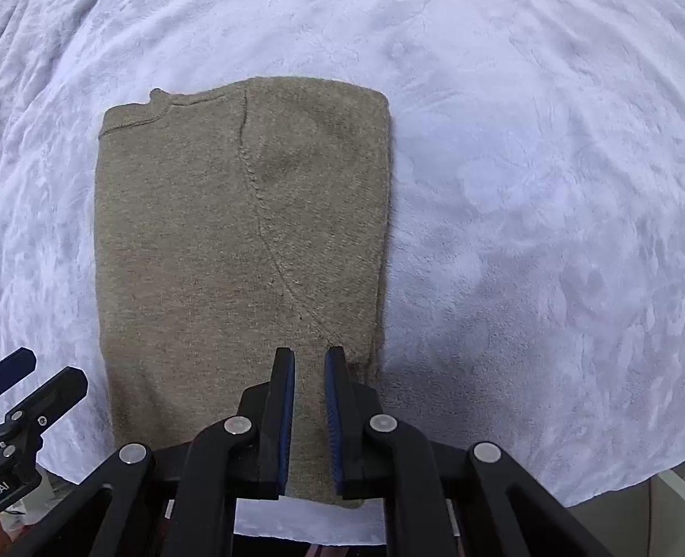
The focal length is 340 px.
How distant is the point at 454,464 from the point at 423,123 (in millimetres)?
208

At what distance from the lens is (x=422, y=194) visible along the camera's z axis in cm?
20.9

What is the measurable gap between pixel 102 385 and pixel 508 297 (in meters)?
0.347

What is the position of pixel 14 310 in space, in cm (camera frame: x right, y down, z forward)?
(-42.5, 4.6, 29.4)

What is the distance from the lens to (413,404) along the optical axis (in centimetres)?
20.5

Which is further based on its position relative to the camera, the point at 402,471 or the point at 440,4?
the point at 440,4

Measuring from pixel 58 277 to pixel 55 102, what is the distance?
0.239 m

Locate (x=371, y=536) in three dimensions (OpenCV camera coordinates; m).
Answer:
(0.029, 0.200, 0.211)

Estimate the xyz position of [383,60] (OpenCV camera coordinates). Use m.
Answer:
(0.035, -0.164, 0.223)

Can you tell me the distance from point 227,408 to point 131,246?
130mm

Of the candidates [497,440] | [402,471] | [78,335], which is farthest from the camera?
[78,335]

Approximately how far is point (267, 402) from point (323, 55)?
0.839 ft

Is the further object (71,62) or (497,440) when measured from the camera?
(71,62)

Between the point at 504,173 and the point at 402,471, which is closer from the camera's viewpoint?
the point at 402,471

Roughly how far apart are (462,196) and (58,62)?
59.0cm

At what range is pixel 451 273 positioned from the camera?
206mm

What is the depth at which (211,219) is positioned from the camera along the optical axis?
202mm

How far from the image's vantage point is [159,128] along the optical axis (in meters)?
0.229

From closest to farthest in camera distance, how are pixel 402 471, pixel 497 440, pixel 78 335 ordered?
pixel 402 471, pixel 497 440, pixel 78 335

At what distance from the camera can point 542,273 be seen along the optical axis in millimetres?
192

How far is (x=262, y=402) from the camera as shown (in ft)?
0.301

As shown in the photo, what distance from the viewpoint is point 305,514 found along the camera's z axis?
219 millimetres

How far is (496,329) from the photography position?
0.196m
